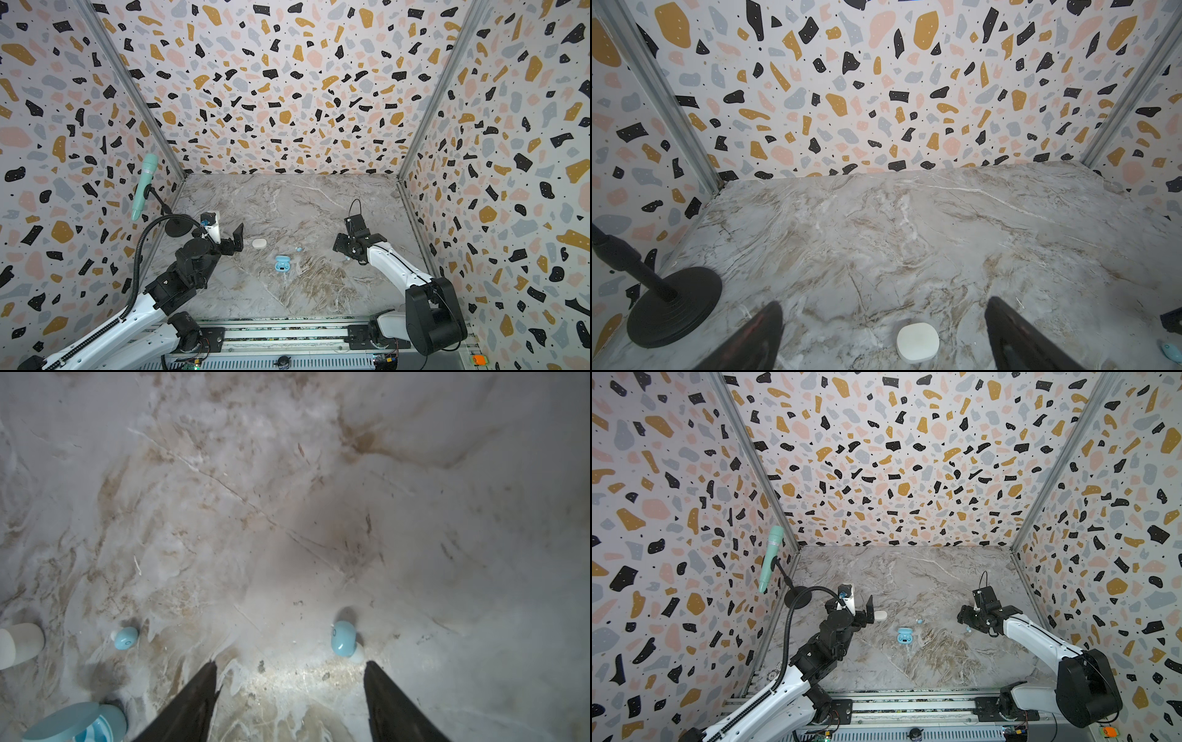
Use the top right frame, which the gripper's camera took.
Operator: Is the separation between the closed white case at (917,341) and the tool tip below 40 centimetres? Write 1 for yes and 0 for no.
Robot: 1
